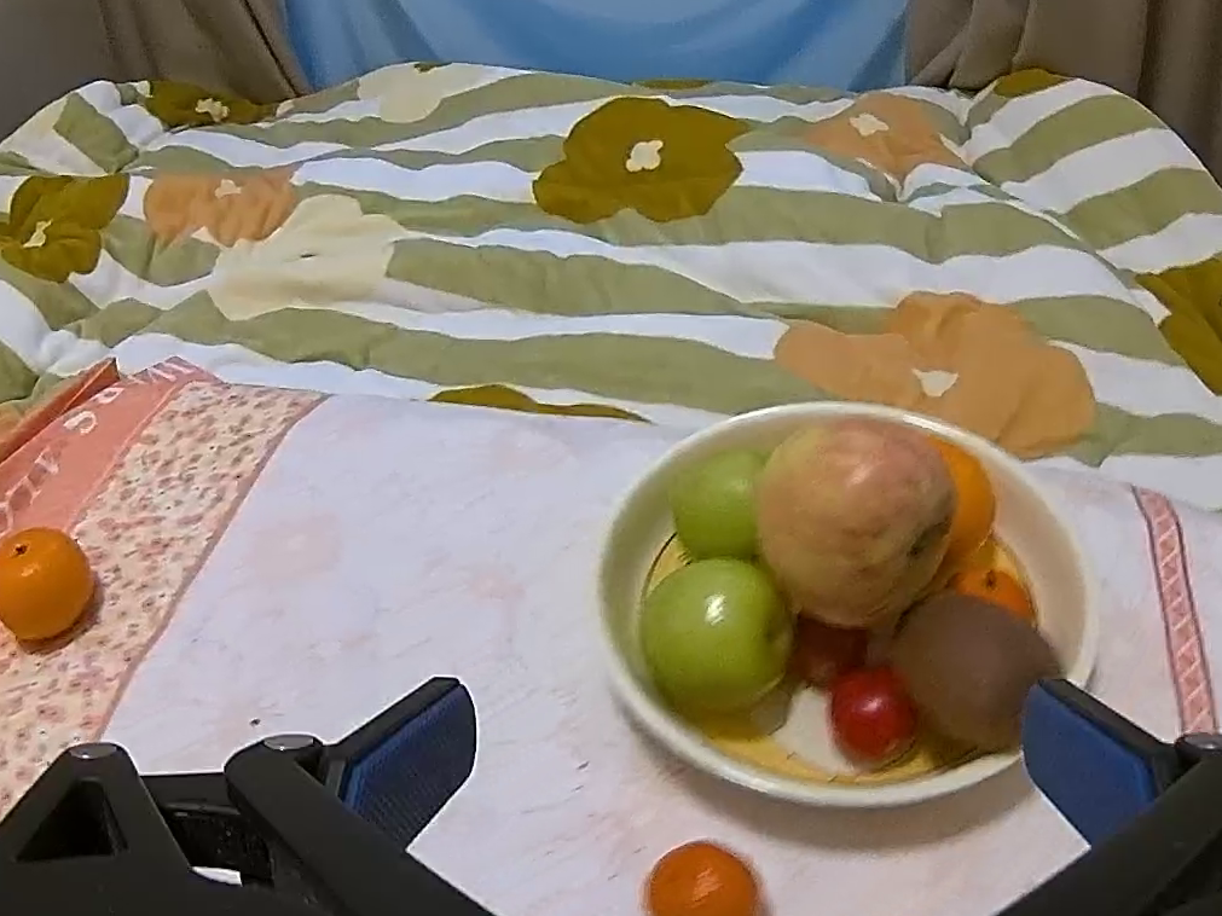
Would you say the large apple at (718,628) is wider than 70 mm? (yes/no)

no

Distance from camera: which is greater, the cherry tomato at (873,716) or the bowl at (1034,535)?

the bowl

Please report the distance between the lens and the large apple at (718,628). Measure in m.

about 0.303 m

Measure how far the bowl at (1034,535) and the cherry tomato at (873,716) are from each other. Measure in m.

about 0.121 m

